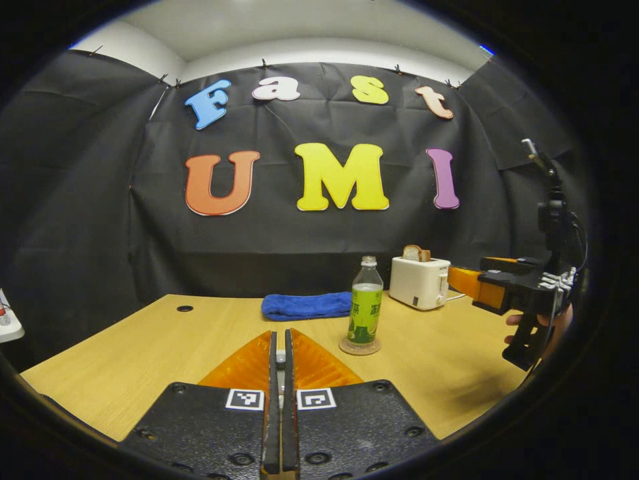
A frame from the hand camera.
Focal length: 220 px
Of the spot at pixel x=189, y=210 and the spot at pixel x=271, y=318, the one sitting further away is the spot at pixel x=189, y=210.
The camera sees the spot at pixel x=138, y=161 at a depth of 24.9 inches.
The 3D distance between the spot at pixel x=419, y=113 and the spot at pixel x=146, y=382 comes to 51.3 inches.
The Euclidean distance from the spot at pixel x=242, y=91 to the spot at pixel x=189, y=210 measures 27.3 inches.
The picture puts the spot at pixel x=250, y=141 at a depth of 28.6 inches.
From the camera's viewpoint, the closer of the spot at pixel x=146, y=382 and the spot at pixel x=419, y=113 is the spot at pixel x=146, y=382.
